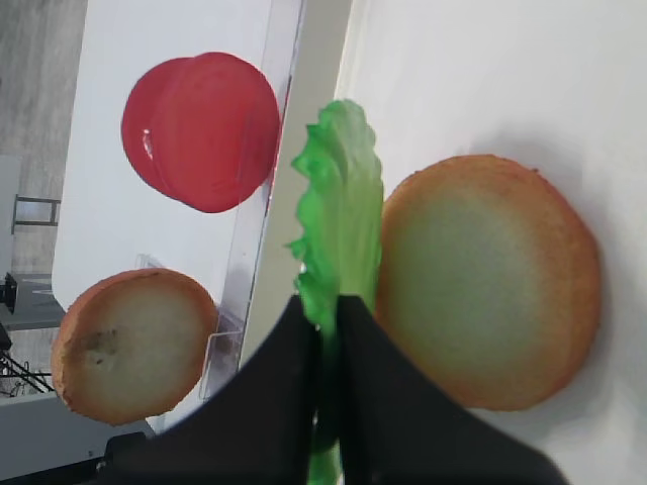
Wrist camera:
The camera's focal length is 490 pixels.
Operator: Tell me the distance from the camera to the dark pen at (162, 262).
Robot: This photo doesn't show any dark pen.
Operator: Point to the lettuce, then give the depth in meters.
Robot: (339, 193), 0.117 m
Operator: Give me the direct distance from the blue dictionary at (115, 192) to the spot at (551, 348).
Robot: I can't find the blue dictionary in this picture.
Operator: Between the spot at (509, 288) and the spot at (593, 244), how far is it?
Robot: 0.034 m
